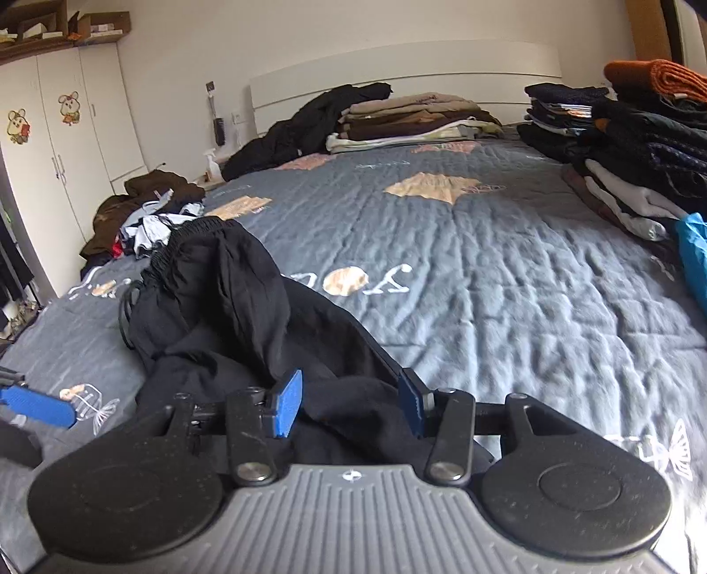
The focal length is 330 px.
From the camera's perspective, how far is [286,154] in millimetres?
1261

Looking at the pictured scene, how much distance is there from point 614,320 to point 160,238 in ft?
2.829

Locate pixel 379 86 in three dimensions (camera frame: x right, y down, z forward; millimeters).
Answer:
(122, -863, 1146)

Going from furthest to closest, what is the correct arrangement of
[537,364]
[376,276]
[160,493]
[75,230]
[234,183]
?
[75,230]
[234,183]
[376,276]
[537,364]
[160,493]

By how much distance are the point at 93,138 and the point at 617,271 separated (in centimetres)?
259.1

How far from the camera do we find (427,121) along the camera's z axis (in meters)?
1.125

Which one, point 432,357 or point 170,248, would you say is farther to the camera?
point 170,248

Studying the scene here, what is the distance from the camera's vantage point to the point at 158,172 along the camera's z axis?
1.150 meters

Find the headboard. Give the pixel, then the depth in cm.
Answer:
[423,68], 128.3 cm

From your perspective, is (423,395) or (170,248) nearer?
(423,395)

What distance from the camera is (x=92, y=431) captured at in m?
0.250

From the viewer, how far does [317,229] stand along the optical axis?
0.574 metres

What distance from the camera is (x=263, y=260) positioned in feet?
1.083

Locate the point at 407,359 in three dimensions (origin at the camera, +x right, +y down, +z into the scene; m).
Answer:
(0.051, 0.055, 0.283)

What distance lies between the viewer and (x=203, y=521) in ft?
0.130

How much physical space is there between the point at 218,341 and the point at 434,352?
206mm

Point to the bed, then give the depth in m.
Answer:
(545,220), 0.441 m

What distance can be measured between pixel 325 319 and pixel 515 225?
33.0 centimetres

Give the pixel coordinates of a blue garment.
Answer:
[696, 251]

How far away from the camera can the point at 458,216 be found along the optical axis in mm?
516
